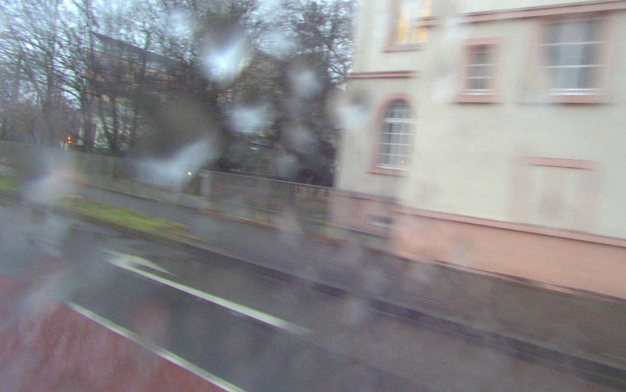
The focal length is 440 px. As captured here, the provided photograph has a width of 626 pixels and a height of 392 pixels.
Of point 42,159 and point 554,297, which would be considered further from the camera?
point 42,159

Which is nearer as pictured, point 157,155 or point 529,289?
point 529,289

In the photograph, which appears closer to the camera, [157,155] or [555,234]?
[555,234]

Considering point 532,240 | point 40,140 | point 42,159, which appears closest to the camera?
point 532,240

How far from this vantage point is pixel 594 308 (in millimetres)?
6485

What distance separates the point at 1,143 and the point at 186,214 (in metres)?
23.3

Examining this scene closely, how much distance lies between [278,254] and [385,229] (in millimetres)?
5738

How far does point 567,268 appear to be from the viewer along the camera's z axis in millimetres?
7066

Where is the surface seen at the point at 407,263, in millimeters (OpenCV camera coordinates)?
(1906, 1297, 8729)

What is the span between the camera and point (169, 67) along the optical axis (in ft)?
48.7

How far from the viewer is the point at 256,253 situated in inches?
328

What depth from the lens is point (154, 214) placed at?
1234 cm

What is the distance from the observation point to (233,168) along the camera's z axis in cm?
3249

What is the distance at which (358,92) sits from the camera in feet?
46.8

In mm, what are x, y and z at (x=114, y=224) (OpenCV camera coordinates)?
(-4242, 579, 9977)

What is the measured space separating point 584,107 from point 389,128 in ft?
25.1

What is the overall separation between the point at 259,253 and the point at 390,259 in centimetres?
263

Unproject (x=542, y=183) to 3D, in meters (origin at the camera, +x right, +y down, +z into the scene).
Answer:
(4.05, -0.21, 7.37)

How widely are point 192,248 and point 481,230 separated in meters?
5.38

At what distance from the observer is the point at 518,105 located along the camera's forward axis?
766cm

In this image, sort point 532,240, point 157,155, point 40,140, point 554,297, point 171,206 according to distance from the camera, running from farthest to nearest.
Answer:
1. point 157,155
2. point 40,140
3. point 171,206
4. point 532,240
5. point 554,297

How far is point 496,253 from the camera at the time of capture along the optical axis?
25.6ft

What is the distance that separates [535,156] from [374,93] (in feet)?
23.4
